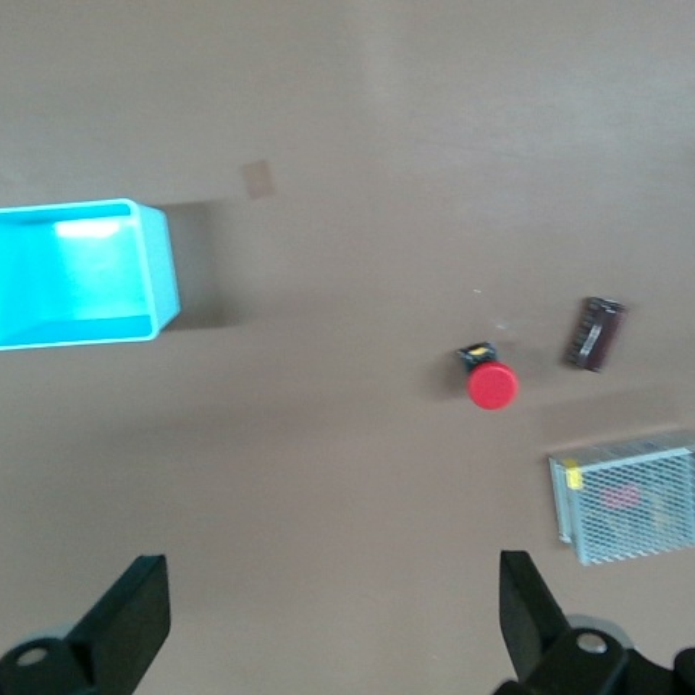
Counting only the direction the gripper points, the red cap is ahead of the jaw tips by 27.3 cm.
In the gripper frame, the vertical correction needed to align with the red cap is 1.8 cm up.
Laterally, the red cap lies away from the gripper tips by 10.2 cm to the right.
